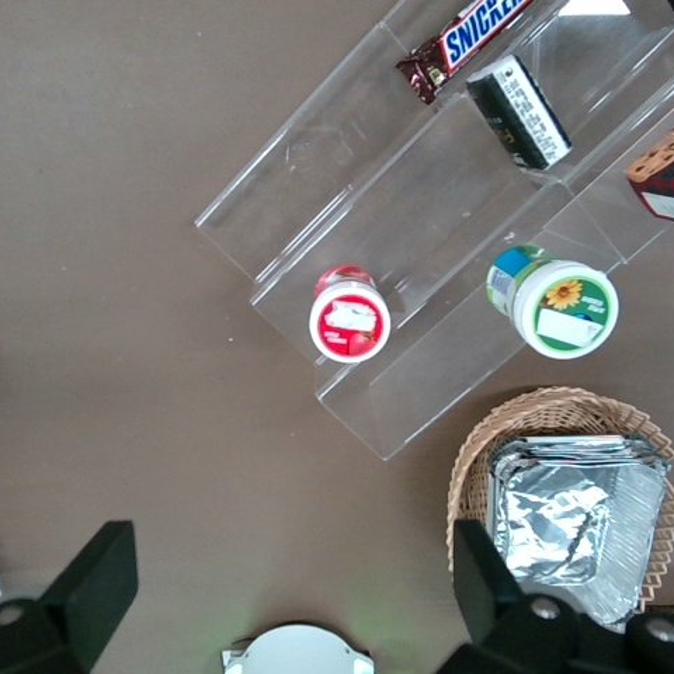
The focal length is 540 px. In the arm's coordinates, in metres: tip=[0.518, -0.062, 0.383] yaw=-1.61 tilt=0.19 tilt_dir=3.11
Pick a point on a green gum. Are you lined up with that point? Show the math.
Green gum: pixel (555, 302)
Spot straight below the gripper: (316, 316)
Gap right in the picture ≈ 0.134 m
Gap up in the picture ≈ 0.021 m
Picture right, in the arm's axes = (cos(yaw), sin(yaw)) = (cos(-1.61), sin(-1.61)) = (-0.039, -0.999)
Picture up, in the arm's axes = (-sin(yaw), cos(yaw)) = (0.999, -0.039)
Move = gap right · picture right + gap up · picture up = 0.134 · (-0.039, -0.999) + 0.021 · (0.999, -0.039) = (0.016, -0.135) m
Target = tip + move = (0.518, -0.062) + (0.016, -0.135) = (0.534, -0.197) m
Distance to move = √(0.016² + (-0.135)²) = 0.136 m
Lined up (within 0.02 m)? 0.136 ≥ 0.02, so no
